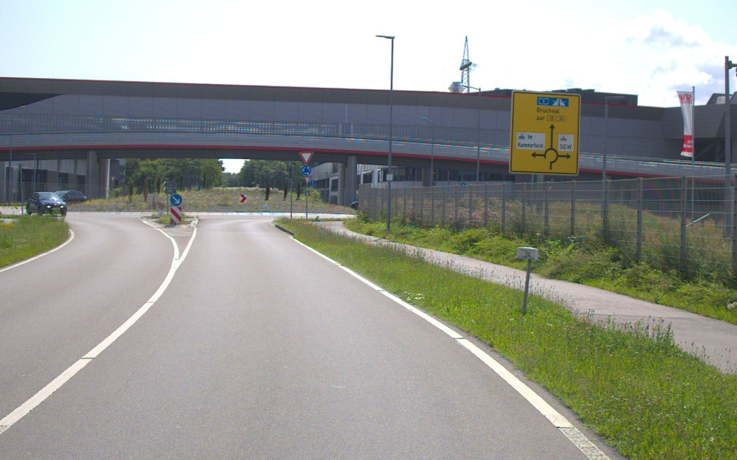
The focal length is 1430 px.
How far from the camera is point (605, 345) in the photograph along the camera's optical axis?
13434 mm

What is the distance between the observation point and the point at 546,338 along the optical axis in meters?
14.6

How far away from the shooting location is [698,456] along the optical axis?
312 inches

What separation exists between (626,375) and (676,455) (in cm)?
376

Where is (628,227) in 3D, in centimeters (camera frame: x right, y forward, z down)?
(531, 2915, -5)

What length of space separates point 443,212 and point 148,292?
30.7 metres

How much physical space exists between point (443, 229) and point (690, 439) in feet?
131

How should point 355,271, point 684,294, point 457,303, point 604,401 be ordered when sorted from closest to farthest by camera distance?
1. point 604,401
2. point 457,303
3. point 684,294
4. point 355,271

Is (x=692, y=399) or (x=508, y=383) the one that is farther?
(x=508, y=383)

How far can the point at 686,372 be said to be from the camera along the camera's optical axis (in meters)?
12.0

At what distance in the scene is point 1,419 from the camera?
984 cm

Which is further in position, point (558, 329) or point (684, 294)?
point (684, 294)

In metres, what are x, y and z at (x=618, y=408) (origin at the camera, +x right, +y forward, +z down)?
(1.77, 10.14, 1.26)

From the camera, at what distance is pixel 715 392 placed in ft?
35.1

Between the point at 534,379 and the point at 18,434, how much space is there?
465cm

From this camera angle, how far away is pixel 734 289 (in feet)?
71.7

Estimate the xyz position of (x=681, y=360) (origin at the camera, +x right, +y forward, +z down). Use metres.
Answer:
(2.89, 13.19, 1.20)

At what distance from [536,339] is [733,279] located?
29.6 ft

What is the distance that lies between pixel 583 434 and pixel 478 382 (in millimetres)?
2478

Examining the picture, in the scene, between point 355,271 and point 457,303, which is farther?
point 355,271

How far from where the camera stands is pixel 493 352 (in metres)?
13.8

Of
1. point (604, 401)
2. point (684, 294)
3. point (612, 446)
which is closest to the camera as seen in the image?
point (612, 446)

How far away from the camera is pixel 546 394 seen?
36.1 feet
